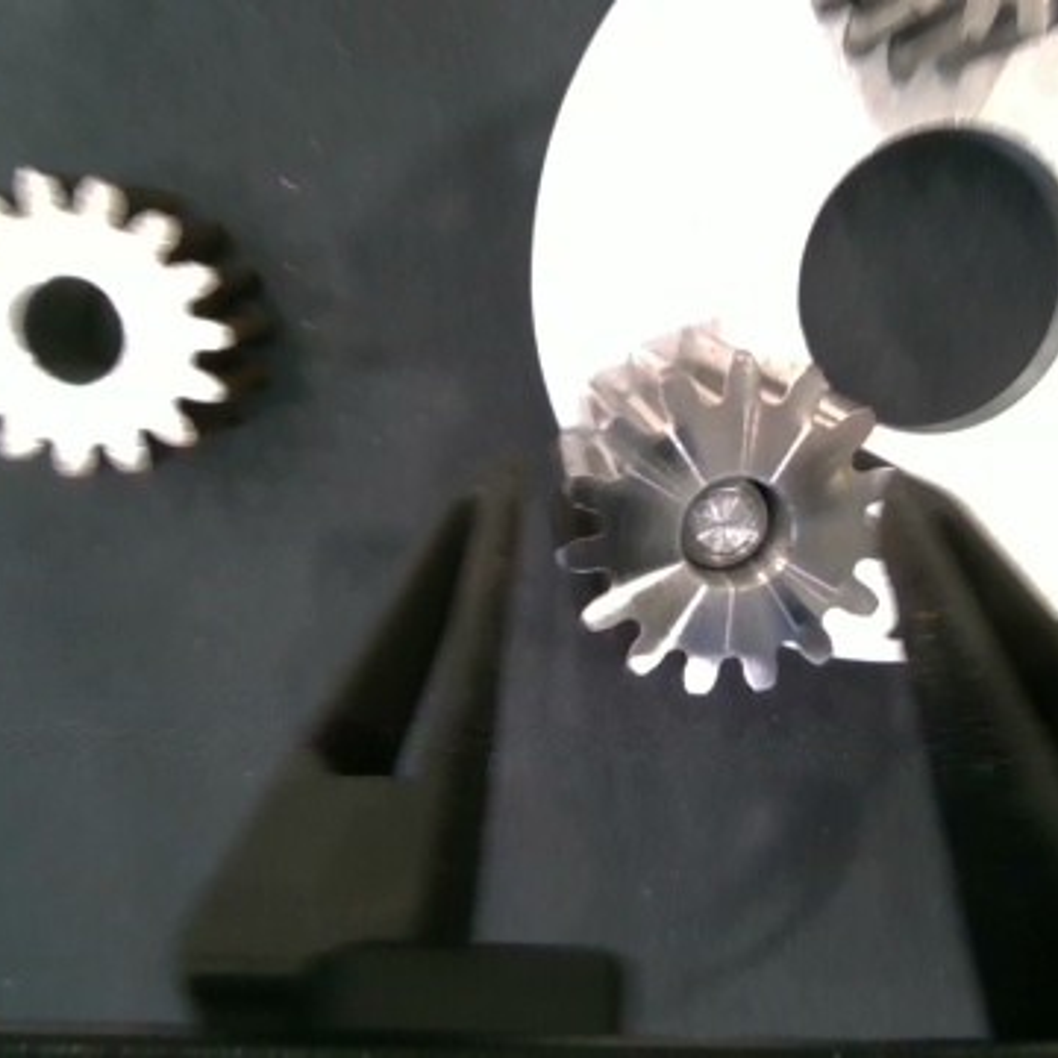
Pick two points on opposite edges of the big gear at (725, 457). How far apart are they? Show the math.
Real size ≈ 4.4 cm
Edge pixels: (725, 345), (725, 662)
Size in the image = 662 - 345 = 317 px
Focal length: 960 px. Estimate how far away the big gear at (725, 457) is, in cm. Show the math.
Distance = focal length · real size / size in the image = 960 · 4.4 / 317 = 13.3 cm
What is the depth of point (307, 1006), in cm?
6.3
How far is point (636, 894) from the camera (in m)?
0.197
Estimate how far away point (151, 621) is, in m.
0.169
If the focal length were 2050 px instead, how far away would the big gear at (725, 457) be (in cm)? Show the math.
Distance = focal length · real size / size in the image = 2050 · 4.4 / 317 = 28.5 cm
